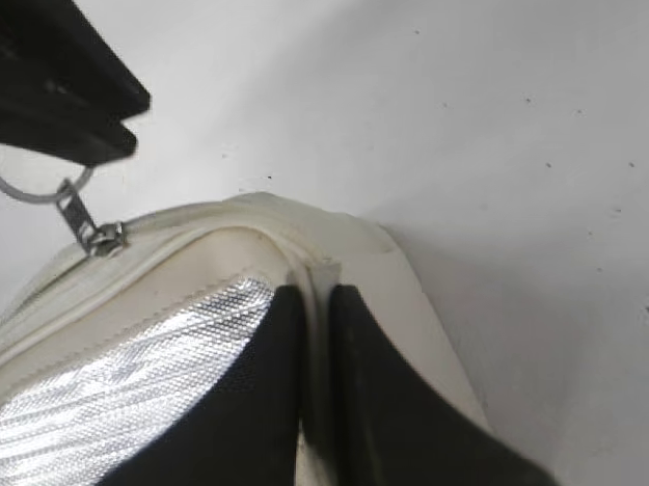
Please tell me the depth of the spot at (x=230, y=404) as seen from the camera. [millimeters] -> The depth is 75 millimeters.
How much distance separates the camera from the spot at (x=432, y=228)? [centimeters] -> It's about 23.5 centimeters away.
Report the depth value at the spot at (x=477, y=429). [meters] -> I'd estimate 0.069 meters.
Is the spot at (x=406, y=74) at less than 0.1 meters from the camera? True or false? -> false
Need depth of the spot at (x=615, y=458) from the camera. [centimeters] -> Close to 21.5 centimeters.
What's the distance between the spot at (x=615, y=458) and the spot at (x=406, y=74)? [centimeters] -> Somewhere around 18.7 centimeters.
